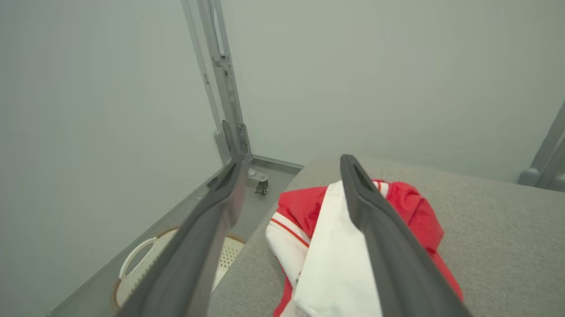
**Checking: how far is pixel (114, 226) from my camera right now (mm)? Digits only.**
655

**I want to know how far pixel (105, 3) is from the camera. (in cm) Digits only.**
49.7

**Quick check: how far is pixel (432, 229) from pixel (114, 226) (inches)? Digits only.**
30.7

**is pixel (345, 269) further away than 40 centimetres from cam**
Nope.

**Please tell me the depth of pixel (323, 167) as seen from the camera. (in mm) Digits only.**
449

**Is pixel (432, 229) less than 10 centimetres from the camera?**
Nope.

